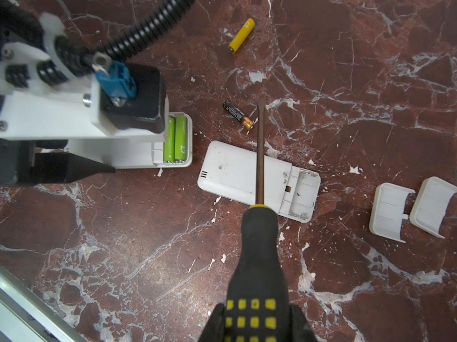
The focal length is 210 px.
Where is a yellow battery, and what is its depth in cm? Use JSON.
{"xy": [242, 35], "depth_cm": 26.0}
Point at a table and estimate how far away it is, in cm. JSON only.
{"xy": [419, 98], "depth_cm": 25.7}
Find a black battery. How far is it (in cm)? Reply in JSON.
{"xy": [238, 114], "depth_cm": 24.6}
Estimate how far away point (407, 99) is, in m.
0.257
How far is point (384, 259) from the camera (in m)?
0.235
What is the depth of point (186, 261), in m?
0.237
